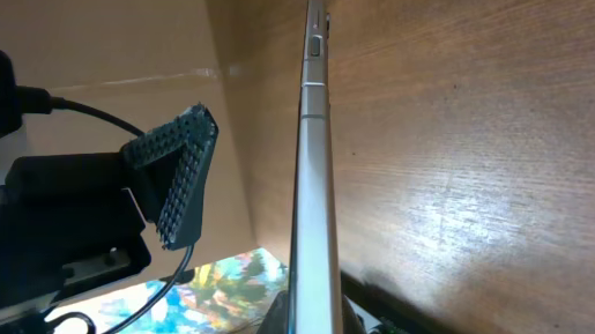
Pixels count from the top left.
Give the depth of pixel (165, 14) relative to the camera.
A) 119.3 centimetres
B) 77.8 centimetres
B)
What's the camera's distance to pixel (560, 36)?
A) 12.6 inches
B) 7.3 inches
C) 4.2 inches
B)
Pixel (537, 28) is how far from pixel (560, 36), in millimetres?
14 millimetres
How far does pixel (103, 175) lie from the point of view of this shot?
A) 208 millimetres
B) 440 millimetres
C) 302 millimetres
A)
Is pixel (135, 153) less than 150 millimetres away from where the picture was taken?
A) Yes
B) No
B)
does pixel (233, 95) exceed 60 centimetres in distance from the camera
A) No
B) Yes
B)
